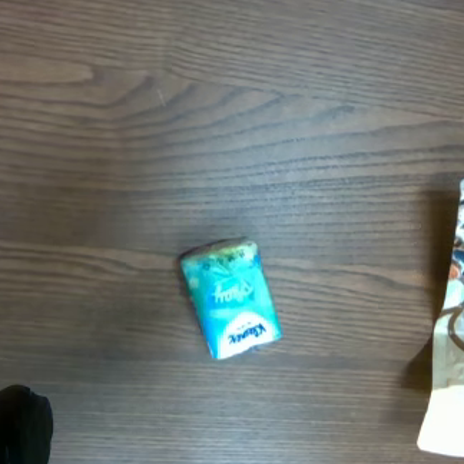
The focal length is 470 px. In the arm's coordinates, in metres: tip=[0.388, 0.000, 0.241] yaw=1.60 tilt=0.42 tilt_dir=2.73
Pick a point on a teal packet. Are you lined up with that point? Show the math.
Teal packet: at (224, 272)
Where the gripper would land: (202, 277)
Gap right in the image ≈ 0.014 m
Gap up in the image ≈ 0.003 m
Image right, in the arm's axes = (cos(yaw), sin(yaw)) = (cos(1.60), sin(1.60)) = (-0.029, 1.000)
Image up, in the arm's axes = (-sin(yaw), cos(yaw)) = (-1.000, -0.029)
Move = gap right × image right + gap up × image up = 0.014 × (-0.029, 1.000) + 0.003 × (-1.000, -0.029) = (-0.003, 0.014) m
Goal = tip + move = (0.388, 0.000) + (-0.003, 0.014) = (0.385, 0.014) m
Length of the move = √((-0.003)² + 0.014²) = 0.014 m
Lined up (within 0.02 m)? 0.014 < 0.02, so yes
